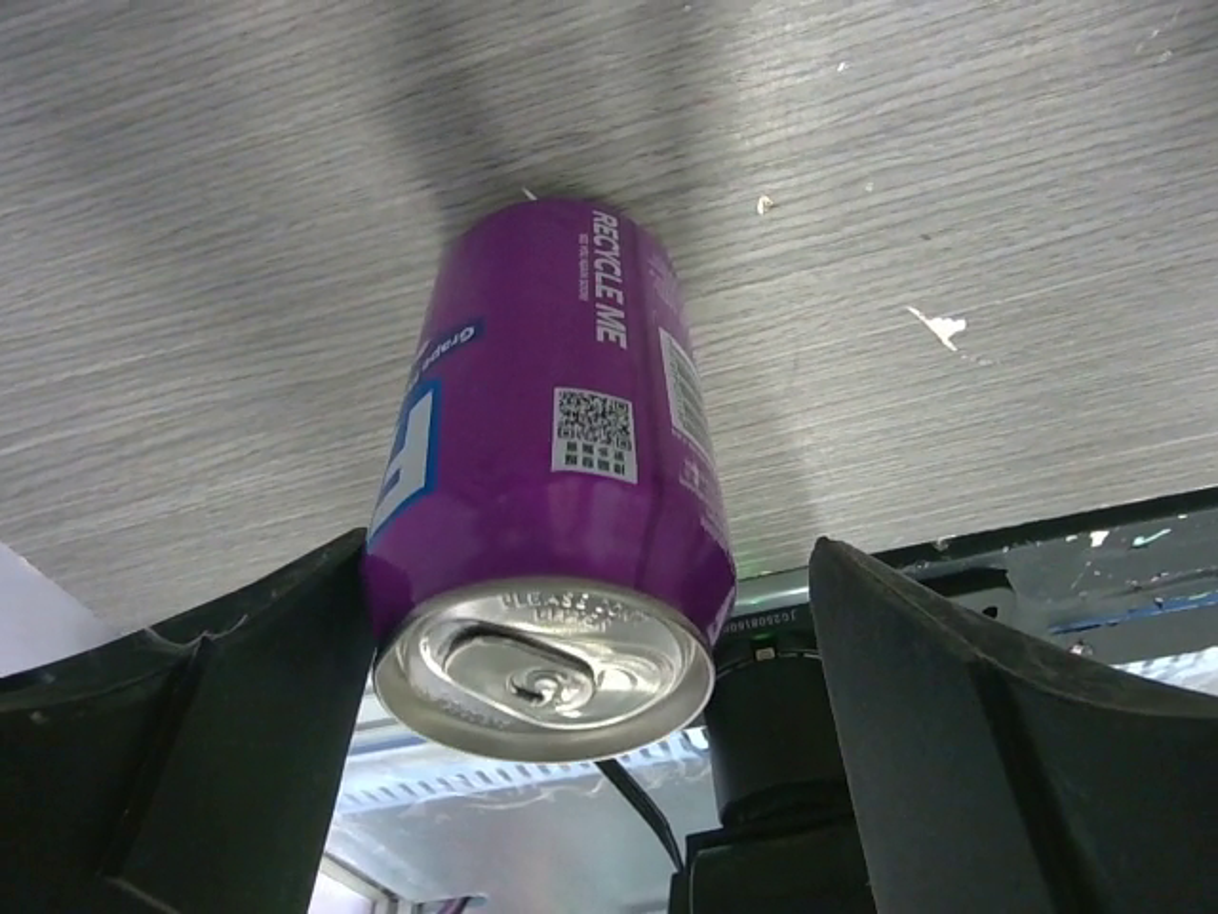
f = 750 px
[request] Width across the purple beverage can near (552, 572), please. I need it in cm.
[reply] Somewhere near 5.5 cm.
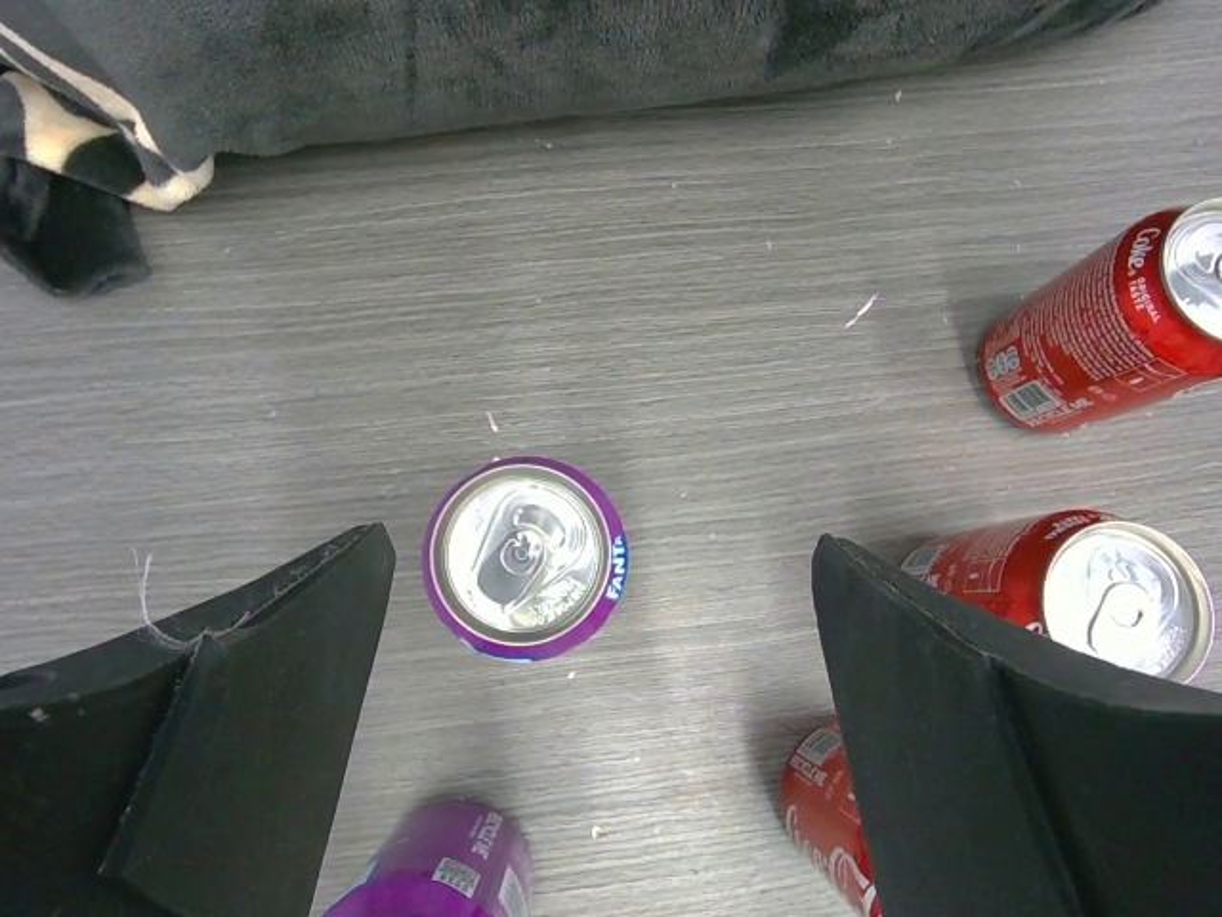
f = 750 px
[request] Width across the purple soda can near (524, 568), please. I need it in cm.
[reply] Somewhere near 6.2 cm.
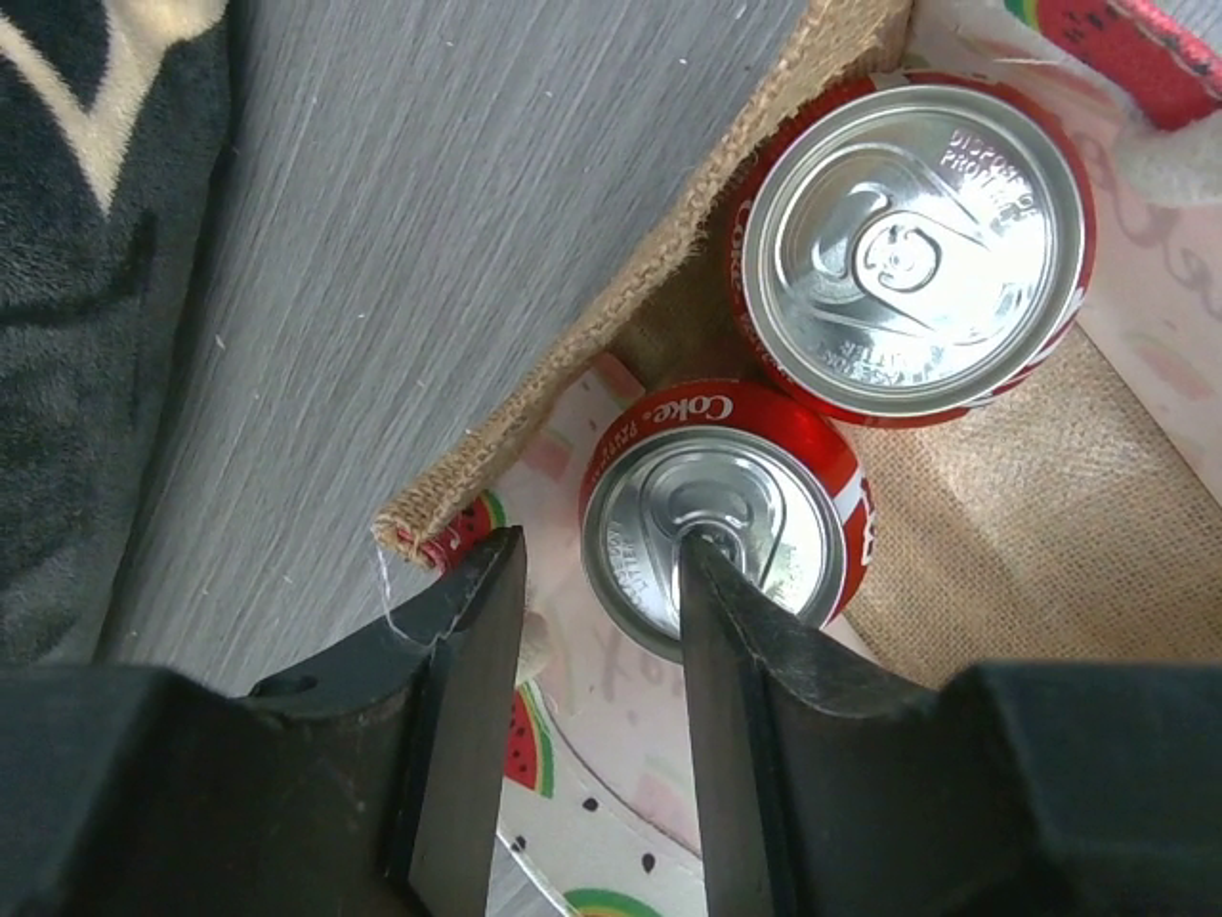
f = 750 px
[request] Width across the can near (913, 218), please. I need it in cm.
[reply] Somewhere near 5.6 cm.
